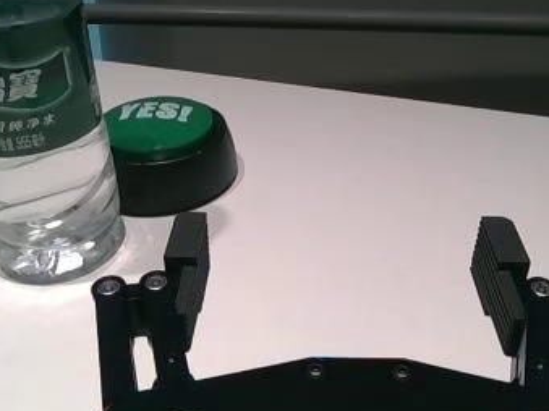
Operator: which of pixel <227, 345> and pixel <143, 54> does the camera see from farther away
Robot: pixel <143, 54>
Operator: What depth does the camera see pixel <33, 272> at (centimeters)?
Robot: 29.0
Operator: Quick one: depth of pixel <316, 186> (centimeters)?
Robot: 35.5
